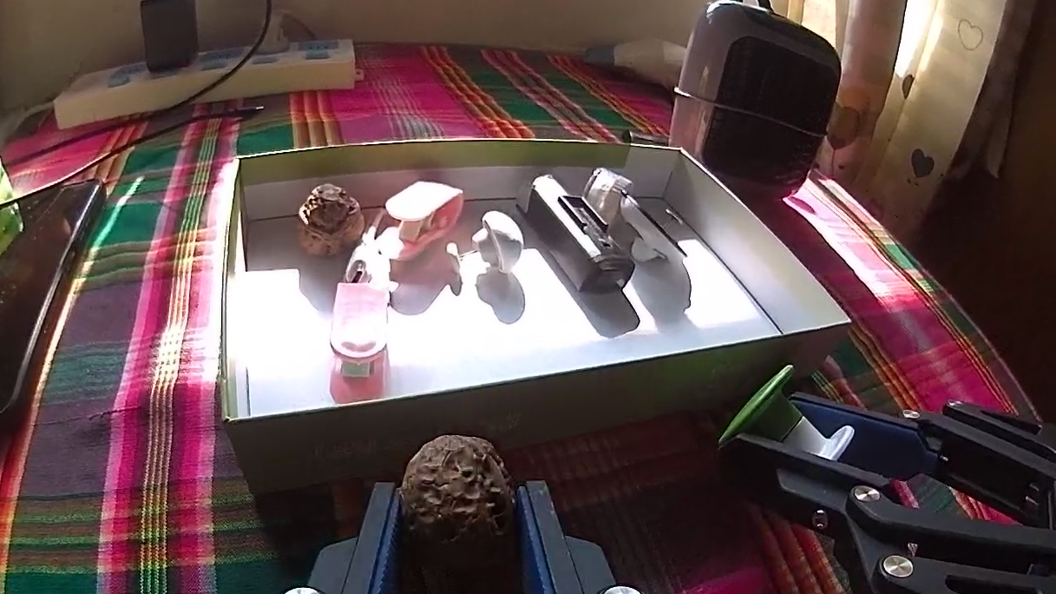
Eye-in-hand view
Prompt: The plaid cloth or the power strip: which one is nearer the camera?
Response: plaid cloth

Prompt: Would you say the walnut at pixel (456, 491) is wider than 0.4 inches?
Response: yes

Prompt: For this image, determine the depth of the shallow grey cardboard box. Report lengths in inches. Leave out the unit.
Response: 5.4

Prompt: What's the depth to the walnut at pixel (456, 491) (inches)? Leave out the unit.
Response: 4.4

